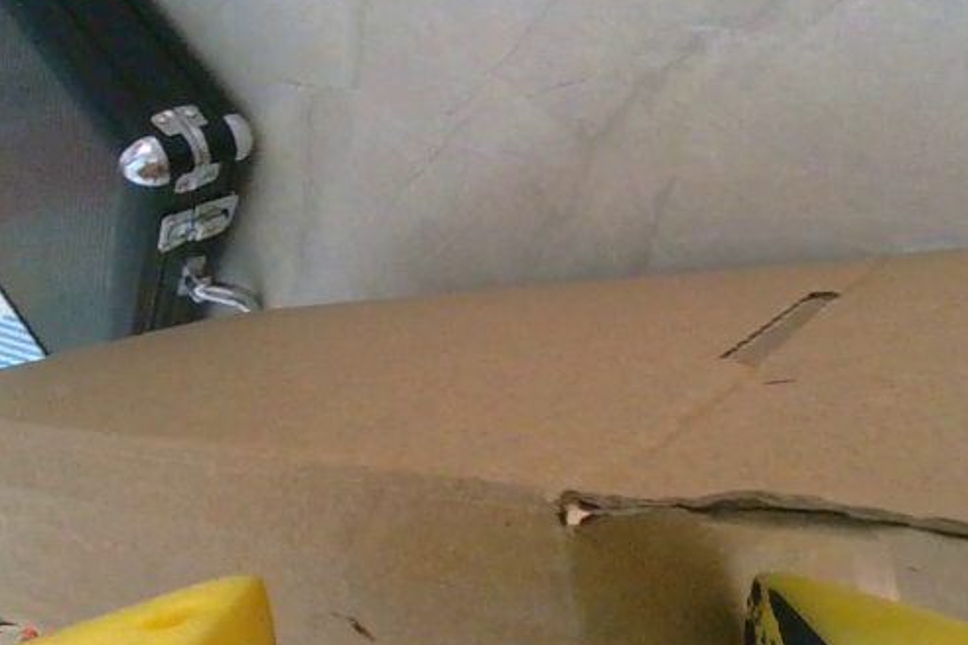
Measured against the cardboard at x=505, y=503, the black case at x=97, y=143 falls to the left in the image.
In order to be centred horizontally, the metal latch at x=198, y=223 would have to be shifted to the right.
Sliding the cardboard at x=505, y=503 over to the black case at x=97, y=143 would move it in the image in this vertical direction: up.
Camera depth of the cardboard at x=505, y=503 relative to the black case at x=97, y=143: closer.
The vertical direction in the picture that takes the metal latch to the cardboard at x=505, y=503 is down.
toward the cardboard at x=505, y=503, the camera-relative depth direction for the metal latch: closer
